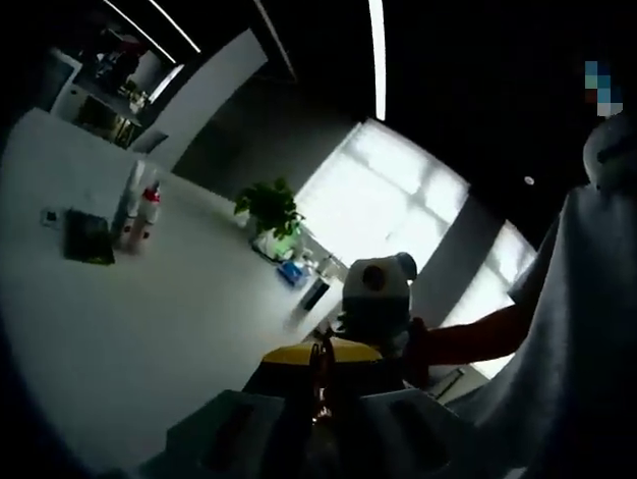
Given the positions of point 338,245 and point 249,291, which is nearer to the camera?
point 249,291

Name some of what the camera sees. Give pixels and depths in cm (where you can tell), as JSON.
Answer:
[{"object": "white table", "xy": [169, 322], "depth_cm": 28.9}, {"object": "potted plant", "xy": [269, 211], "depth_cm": 114.5}, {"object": "red-capped bottle", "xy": [149, 208], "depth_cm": 33.8}, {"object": "dark green packet", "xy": [85, 235]}, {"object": "white tube", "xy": [134, 191]}]

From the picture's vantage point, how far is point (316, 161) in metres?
2.701

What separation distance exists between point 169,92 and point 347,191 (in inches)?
109.40

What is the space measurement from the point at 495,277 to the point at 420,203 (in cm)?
144.2

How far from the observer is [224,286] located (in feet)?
1.776

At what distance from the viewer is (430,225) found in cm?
236.5

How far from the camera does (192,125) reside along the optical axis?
2.288 meters

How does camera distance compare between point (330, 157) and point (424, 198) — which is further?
point (330, 157)

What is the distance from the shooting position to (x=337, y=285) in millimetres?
1698

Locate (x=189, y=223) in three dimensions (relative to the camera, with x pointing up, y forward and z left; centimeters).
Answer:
(6.0, 71.2, 48.6)

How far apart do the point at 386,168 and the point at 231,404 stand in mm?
2858

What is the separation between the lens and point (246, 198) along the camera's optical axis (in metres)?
1.167

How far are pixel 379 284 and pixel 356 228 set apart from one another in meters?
2.380

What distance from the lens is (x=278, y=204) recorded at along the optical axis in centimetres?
116.2

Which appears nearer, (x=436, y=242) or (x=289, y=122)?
(x=436, y=242)

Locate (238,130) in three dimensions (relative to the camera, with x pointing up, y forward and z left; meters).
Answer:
(1.707, 2.944, 1.272)

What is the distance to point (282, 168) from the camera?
2770mm
